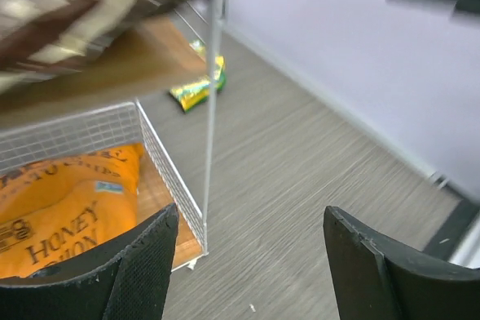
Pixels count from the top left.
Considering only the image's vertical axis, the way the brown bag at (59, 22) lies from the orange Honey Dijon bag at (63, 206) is up.
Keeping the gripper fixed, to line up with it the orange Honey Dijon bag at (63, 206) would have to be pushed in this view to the right.
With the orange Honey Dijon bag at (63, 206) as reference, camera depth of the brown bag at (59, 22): closer.
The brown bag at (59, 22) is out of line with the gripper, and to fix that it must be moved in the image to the right.
